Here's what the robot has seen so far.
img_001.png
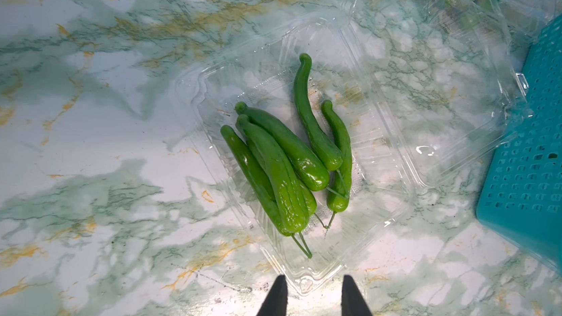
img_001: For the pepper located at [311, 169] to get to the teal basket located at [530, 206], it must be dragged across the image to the right.
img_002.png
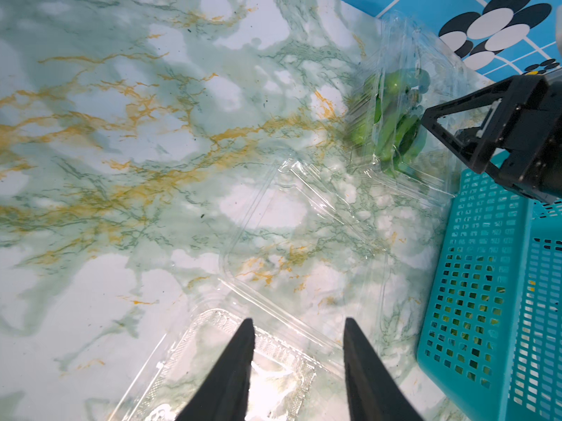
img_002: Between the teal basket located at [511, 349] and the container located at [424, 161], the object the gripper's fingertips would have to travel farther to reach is the container.
